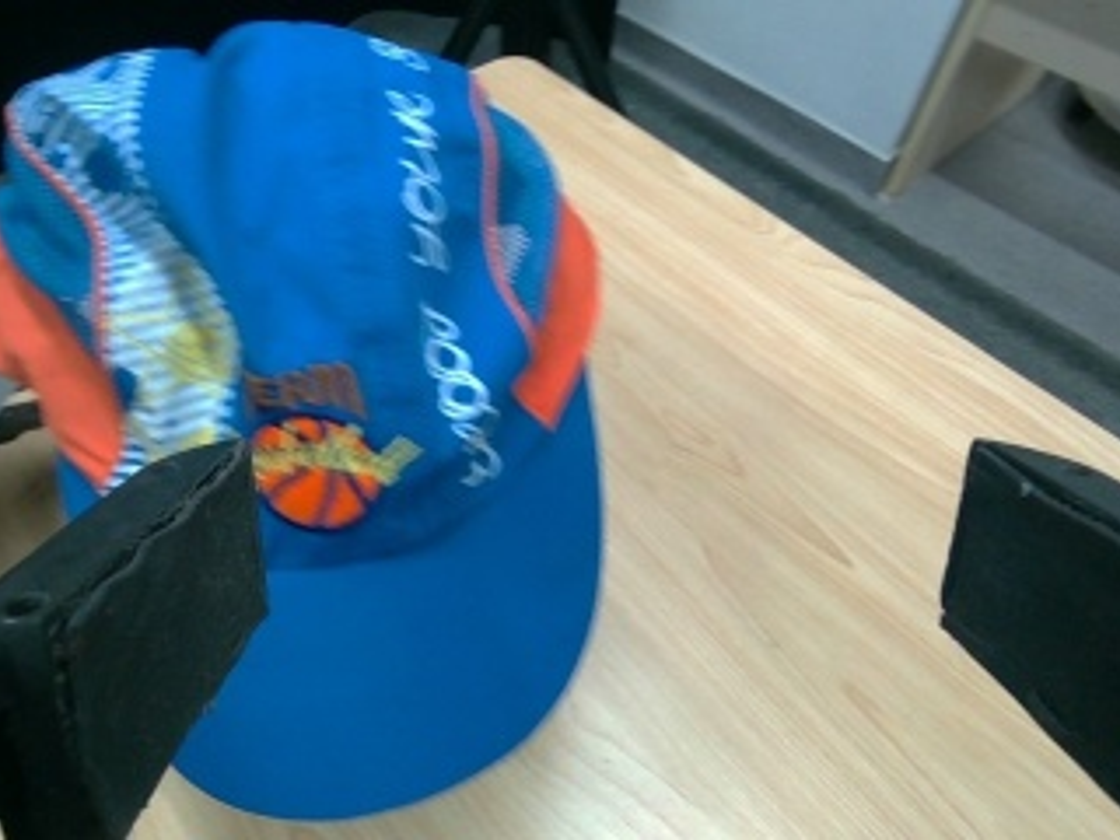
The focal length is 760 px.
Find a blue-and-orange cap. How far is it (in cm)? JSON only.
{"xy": [274, 253], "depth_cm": 17.0}
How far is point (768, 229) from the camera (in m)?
0.543
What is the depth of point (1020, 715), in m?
0.349
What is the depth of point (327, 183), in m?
0.174
